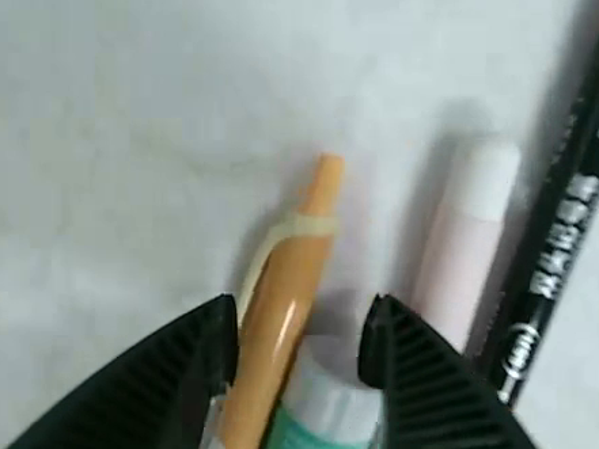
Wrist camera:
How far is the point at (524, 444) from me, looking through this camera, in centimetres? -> 9.1
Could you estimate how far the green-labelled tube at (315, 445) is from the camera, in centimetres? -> 14.3
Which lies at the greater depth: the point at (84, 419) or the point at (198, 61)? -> point at (198, 61)
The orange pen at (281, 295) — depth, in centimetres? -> 14.3
